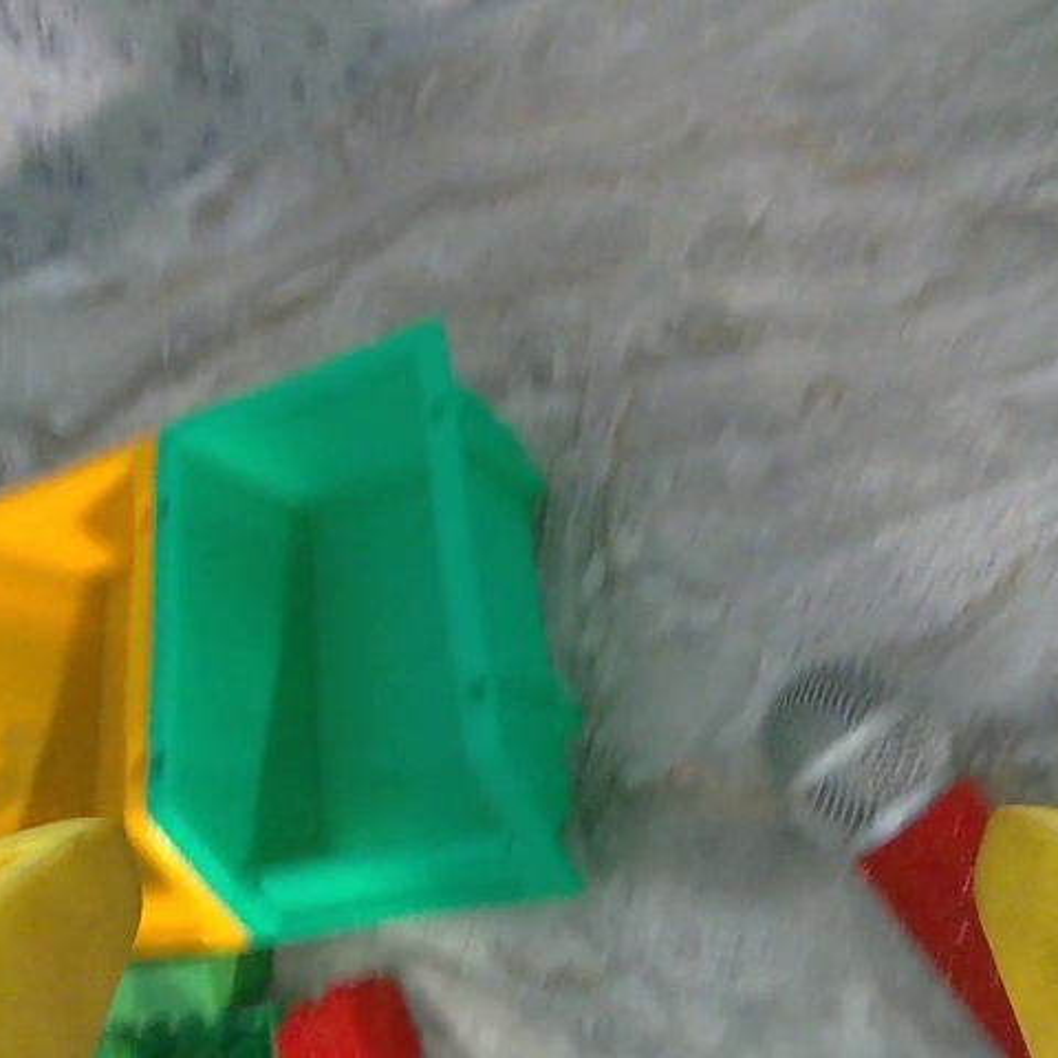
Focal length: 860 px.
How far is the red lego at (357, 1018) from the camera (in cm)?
28.0
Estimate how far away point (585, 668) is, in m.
0.308
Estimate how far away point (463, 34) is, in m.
0.430
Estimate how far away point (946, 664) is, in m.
0.261
